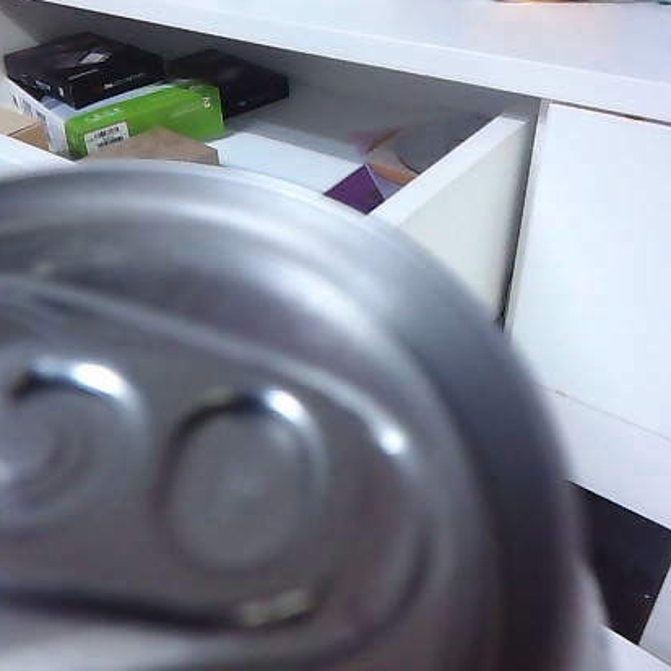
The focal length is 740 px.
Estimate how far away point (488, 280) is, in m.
0.46
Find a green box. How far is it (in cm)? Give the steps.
Pixel: (187, 109)
Endpoints: (65, 129), (220, 107)
Span in pixels = √((220 - 65)² + (129 - 107)²) = 157 px
Real span ≈ 13.6 cm
Depth = focal length · real span / span in pixels = 740 · 13.6 / 157 = 64.1 cm
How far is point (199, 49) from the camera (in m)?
0.72
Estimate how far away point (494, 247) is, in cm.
45.4
